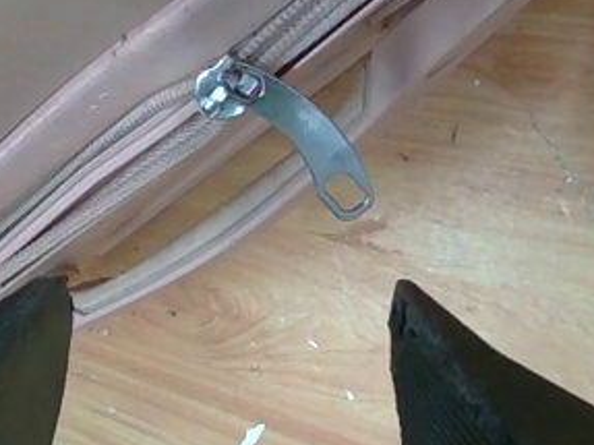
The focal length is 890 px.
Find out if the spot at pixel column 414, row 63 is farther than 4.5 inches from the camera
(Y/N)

Y

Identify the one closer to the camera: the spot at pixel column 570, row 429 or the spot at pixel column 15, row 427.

spot at pixel column 570, row 429

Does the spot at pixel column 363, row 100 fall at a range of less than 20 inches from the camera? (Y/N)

Y

